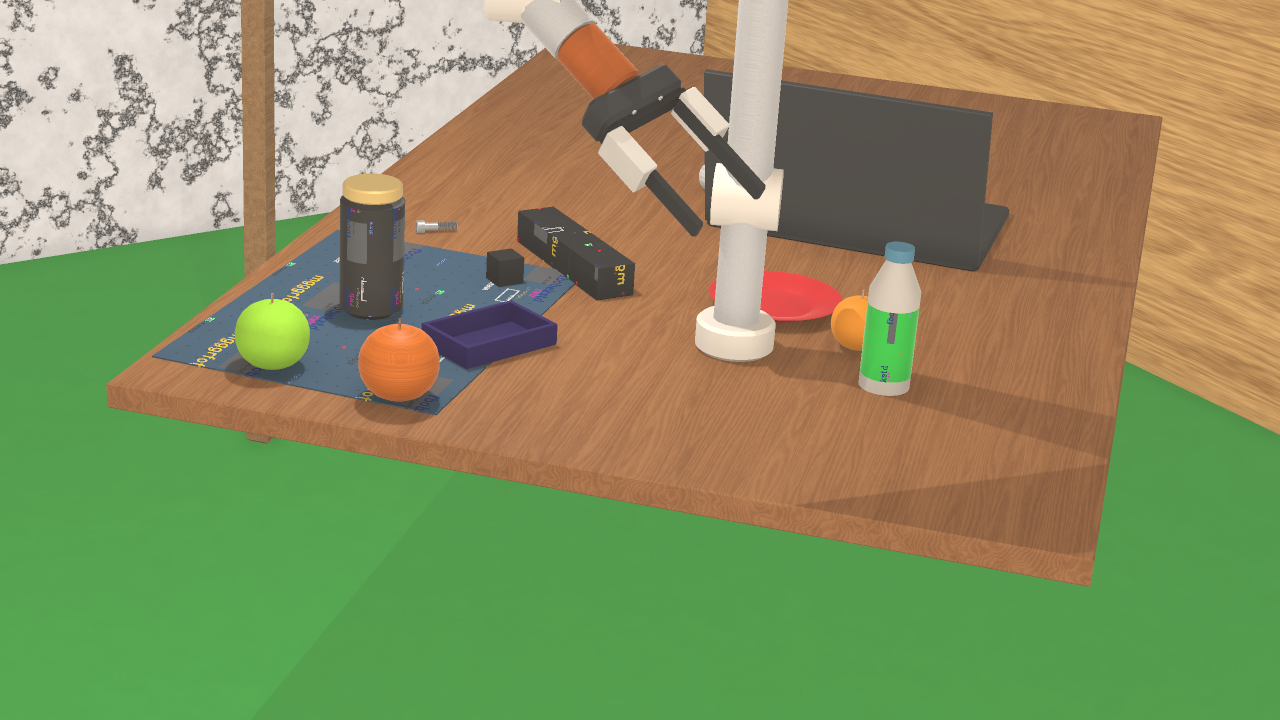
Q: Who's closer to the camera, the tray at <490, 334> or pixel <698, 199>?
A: The tray at <490, 334>.
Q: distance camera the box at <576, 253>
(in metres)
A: 2.39 meters.
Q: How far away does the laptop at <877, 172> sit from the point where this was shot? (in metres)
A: 2.49 meters.
